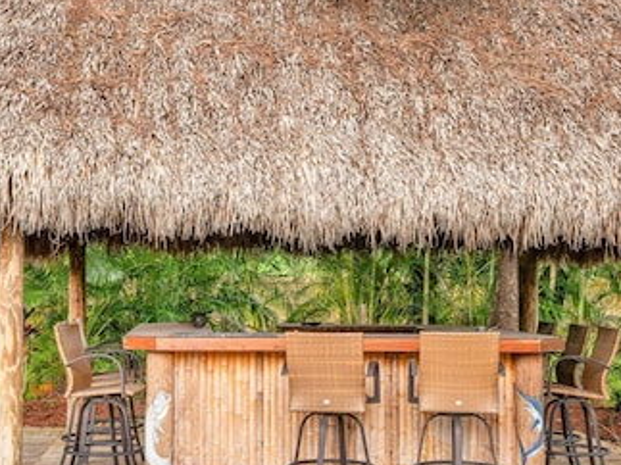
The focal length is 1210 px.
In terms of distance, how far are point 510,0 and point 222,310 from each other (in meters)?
6.20

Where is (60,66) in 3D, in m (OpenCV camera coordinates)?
(-1.44, -0.96, 7.08)

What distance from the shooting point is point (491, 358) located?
265 inches

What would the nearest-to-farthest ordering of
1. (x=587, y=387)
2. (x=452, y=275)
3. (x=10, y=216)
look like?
(x=10, y=216), (x=587, y=387), (x=452, y=275)

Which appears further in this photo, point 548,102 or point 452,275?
point 452,275

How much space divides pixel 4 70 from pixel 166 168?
1130mm

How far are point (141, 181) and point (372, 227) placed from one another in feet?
4.25

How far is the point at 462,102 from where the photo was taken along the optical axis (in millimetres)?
7187

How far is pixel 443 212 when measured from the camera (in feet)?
22.0

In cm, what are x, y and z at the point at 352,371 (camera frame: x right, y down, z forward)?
(24, 79, 681)

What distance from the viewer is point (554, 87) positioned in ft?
23.9

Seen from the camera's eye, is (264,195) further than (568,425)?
No

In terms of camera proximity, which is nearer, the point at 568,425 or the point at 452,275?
the point at 568,425

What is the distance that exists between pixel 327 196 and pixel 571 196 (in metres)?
1.38

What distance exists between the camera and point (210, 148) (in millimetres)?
6823

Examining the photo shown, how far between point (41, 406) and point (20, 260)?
272 inches

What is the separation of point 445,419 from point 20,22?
350 centimetres

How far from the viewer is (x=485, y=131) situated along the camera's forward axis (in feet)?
23.1

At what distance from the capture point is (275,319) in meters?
13.3

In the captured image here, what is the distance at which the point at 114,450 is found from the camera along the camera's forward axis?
7.84m

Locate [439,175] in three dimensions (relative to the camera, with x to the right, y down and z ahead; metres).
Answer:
(0.73, -0.32, 6.80)

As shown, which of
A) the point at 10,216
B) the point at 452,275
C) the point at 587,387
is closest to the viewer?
the point at 10,216

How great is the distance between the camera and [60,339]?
7558 millimetres
